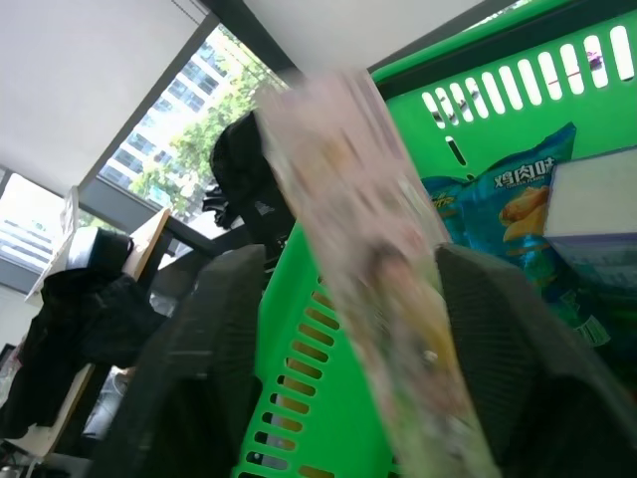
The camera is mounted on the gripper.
Measured from the camera, the farther of point x=483, y=194 and point x=496, y=317 is point x=483, y=194.
Relative to the camera, point x=319, y=313 sits at a depth of 32.3 cm.
As the crow flies, point x=551, y=147 to point x=319, y=313 is 20.8 cm.
